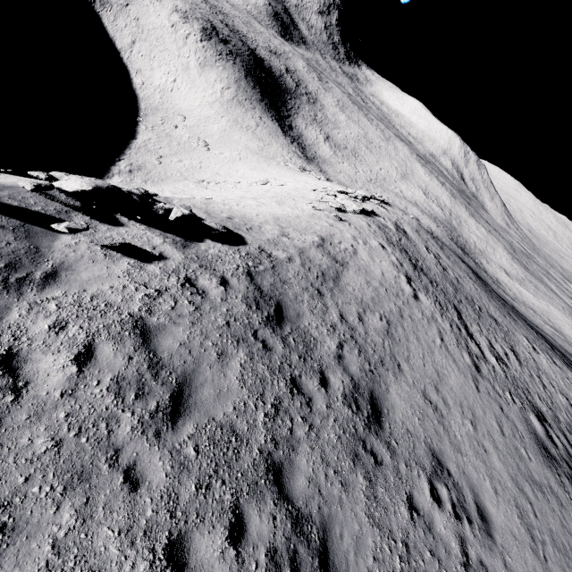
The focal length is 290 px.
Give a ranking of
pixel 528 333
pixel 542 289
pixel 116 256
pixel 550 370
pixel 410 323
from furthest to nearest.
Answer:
pixel 542 289
pixel 528 333
pixel 550 370
pixel 410 323
pixel 116 256

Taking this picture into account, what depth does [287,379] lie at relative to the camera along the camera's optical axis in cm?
759

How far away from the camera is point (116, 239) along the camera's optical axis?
8.46m

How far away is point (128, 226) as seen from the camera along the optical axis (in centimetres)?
917

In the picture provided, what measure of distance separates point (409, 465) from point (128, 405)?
7451 millimetres

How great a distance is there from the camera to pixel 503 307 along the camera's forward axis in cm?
2789

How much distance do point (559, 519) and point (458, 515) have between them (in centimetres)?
589

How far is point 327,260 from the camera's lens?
13.8 m

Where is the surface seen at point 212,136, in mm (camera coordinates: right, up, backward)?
(-14413, 29263, -55906)

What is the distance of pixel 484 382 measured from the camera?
14.0m

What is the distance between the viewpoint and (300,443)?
6.59m

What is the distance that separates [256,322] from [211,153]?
171ft

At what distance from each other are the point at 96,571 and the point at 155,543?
2.39ft

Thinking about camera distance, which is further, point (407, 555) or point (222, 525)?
point (407, 555)

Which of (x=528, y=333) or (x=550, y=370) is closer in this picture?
(x=550, y=370)

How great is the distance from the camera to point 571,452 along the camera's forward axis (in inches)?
560

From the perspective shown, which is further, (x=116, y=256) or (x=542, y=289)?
(x=542, y=289)

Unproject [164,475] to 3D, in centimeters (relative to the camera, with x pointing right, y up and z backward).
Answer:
(-206, -322, -487)

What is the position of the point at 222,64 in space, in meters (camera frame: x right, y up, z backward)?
(-14.50, 50.18, -64.88)

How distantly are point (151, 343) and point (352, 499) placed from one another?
5651mm

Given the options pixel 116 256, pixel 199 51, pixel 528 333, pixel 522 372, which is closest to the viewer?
pixel 116 256

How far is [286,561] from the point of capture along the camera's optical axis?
500cm

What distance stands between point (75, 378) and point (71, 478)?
1569mm
